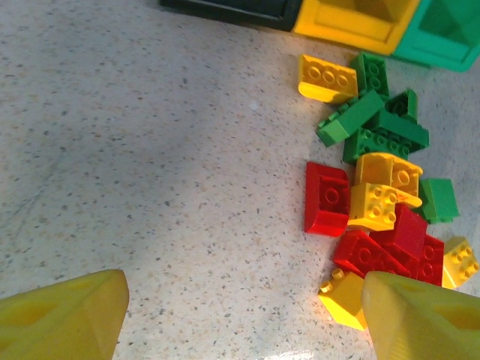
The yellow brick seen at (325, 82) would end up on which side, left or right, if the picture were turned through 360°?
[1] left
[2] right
2
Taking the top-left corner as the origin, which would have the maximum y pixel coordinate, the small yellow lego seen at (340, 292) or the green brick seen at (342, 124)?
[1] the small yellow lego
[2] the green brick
1
